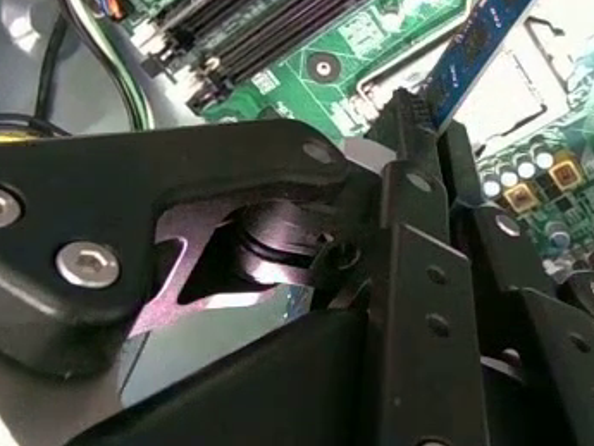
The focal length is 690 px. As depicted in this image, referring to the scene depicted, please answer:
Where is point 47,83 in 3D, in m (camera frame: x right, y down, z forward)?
(-0.095, -0.054, 0.270)

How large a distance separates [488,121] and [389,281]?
0.162 metres

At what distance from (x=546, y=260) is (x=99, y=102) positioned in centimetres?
19.0

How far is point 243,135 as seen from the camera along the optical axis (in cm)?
11.1

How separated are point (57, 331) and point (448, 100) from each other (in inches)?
4.41

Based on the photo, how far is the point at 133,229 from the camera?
8.4cm

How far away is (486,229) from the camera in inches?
4.81

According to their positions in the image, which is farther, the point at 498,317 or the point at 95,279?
the point at 498,317

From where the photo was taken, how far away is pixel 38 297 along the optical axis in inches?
2.81

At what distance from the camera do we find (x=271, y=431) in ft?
0.235

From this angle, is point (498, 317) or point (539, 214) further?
point (539, 214)

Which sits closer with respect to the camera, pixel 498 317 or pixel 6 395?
pixel 6 395

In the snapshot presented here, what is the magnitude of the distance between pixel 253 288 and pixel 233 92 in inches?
5.51

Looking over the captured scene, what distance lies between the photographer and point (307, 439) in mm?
72

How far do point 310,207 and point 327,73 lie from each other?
0.449 feet

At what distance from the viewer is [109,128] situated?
280 millimetres

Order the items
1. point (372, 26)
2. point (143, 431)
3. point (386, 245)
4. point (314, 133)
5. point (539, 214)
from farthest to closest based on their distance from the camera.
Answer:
1. point (539, 214)
2. point (372, 26)
3. point (314, 133)
4. point (386, 245)
5. point (143, 431)

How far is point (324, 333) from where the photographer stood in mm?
87

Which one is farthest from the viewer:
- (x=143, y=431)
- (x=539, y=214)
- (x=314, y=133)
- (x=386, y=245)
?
(x=539, y=214)

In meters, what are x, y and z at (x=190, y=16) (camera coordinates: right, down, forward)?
(-0.035, -0.069, 0.228)

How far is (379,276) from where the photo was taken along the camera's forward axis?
9.5 cm

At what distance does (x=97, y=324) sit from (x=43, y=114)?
22.7 centimetres

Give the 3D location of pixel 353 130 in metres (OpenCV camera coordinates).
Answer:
(0.021, -0.035, 0.252)
